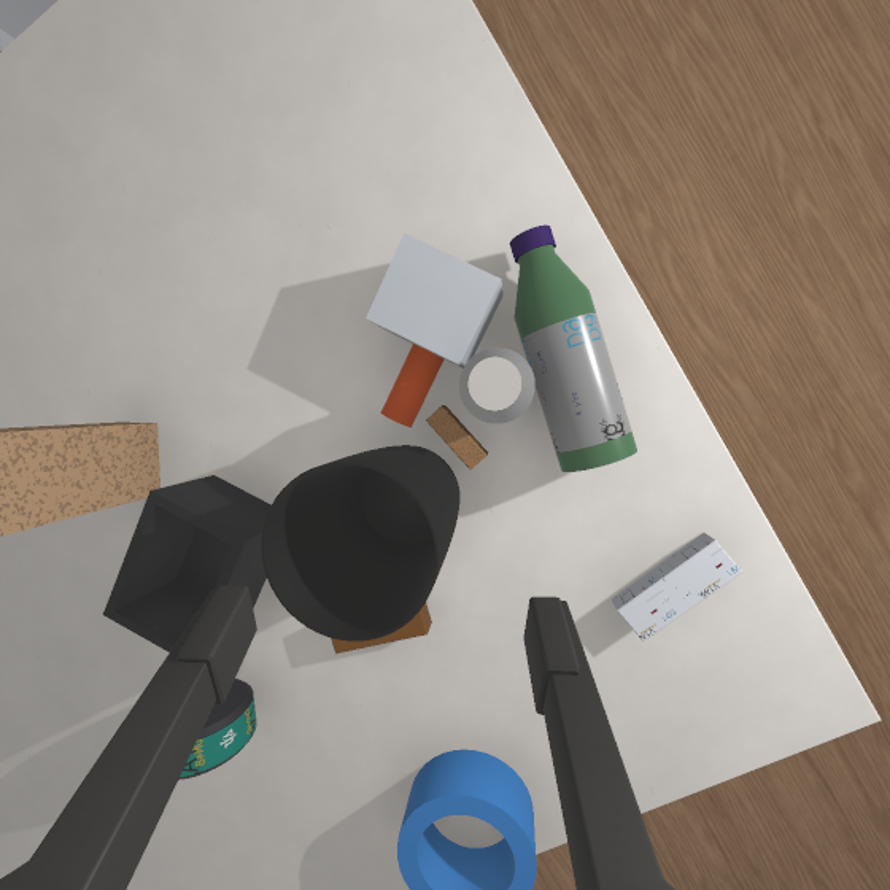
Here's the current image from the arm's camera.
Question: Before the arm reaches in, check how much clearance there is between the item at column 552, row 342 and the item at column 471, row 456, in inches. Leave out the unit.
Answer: 1.9

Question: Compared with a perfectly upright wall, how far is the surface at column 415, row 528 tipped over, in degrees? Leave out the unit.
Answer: 90

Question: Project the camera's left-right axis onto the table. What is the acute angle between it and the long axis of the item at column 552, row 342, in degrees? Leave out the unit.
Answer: 72

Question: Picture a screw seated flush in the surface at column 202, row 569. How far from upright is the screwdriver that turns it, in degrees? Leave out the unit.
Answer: 0

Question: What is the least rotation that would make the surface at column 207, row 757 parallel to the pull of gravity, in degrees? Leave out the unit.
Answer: 48

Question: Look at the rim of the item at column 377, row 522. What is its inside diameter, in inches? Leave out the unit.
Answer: 3.7

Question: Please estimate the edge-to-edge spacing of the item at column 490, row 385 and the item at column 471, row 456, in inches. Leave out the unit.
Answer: 0.6

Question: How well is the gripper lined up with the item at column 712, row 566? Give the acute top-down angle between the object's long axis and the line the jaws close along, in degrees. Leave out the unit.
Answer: 43

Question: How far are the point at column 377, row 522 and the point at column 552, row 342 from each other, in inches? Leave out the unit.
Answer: 7.9

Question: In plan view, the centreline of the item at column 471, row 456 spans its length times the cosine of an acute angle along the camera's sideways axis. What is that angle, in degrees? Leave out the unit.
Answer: 47

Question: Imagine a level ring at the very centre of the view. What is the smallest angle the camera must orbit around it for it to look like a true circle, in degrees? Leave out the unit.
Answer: 10

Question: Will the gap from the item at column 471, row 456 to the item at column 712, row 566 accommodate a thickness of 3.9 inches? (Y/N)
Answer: Y.

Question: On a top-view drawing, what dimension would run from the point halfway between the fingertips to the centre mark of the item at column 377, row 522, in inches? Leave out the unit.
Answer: 2.5

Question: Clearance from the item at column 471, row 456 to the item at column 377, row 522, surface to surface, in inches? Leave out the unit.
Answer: 0.5

